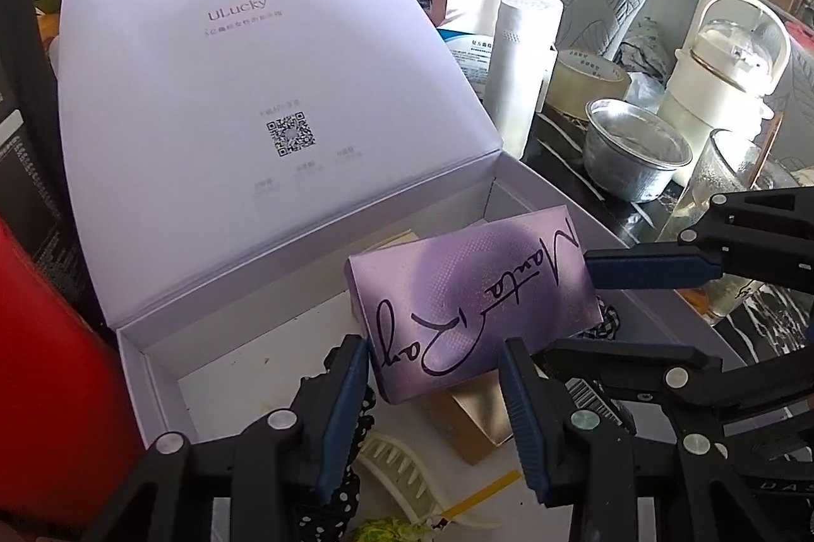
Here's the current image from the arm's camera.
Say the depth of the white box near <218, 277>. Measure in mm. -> about 145 mm
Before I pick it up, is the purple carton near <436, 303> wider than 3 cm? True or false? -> true
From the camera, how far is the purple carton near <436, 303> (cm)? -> about 12.5 cm
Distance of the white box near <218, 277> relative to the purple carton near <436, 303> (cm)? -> about 9.3 cm
